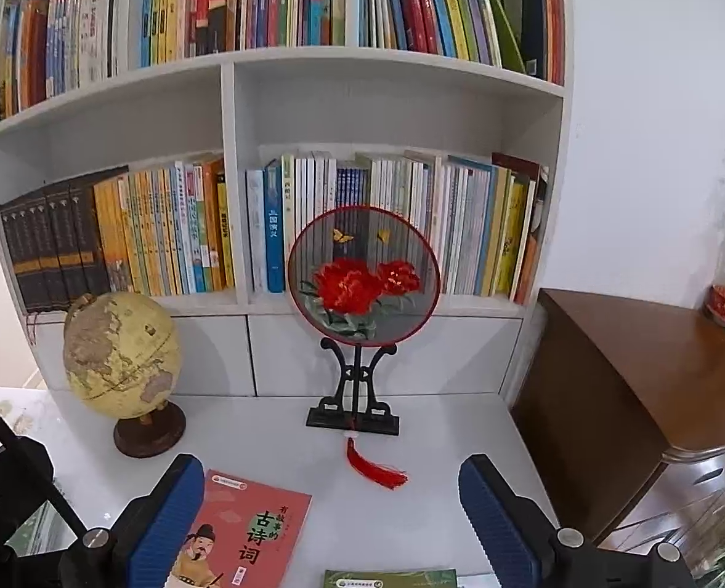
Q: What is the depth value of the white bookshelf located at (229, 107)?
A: about 45.1 cm
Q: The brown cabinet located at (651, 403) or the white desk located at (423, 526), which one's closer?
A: the brown cabinet
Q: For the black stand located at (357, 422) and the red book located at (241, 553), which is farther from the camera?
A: the black stand
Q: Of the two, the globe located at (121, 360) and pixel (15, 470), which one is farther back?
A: the globe located at (121, 360)
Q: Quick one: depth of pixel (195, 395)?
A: about 65.1 cm
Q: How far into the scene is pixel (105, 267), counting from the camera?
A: about 56.6 cm
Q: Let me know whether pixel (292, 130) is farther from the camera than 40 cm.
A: yep
